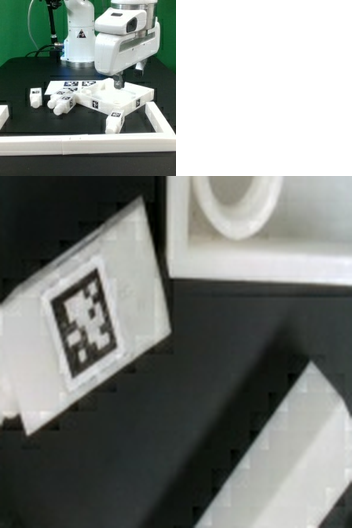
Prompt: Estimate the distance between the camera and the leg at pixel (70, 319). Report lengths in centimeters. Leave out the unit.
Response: 14.3

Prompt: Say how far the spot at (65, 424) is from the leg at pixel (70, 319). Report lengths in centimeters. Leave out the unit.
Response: 4.7

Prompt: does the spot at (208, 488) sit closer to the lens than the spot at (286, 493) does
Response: No

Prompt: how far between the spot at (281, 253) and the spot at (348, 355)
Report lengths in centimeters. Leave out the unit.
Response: 6.3

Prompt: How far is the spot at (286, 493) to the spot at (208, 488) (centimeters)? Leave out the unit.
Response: 4.3

